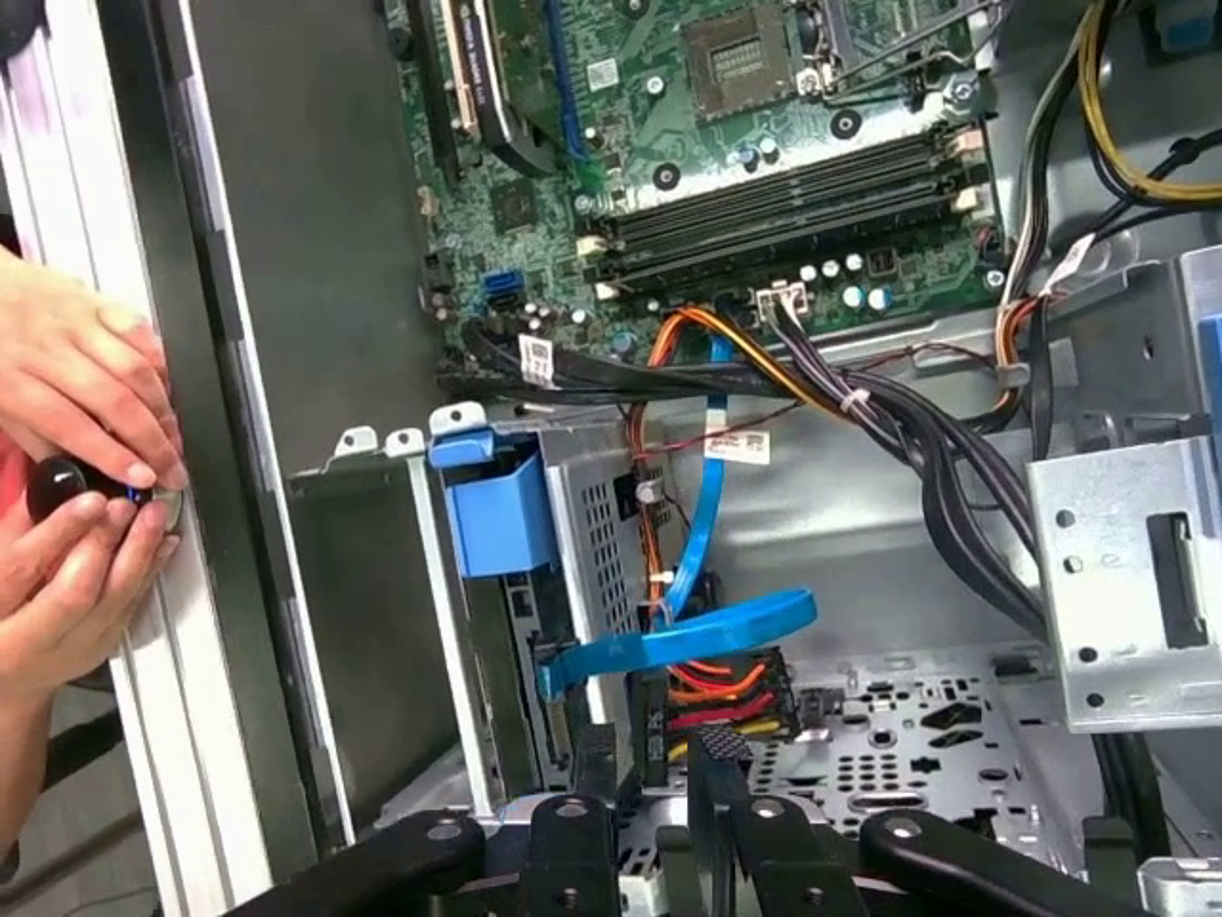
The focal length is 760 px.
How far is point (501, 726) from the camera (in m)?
0.22
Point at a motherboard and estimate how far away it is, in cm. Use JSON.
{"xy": [631, 161], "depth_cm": 33.2}
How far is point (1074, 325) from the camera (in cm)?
22.3
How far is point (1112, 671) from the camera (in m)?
0.16
